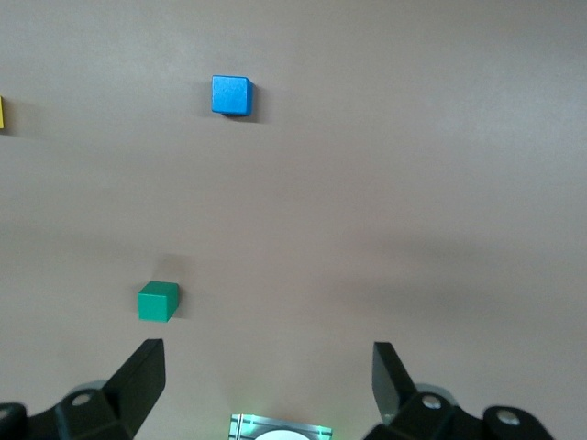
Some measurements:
Looking at this photo, what's the depth of the blue cube near 230,95? Round it.
19 inches

From the camera, how far is the green cube near 159,302? Round it.
23 inches

From where this photo was taken, how far away is point 348,209? Round it.
23 inches

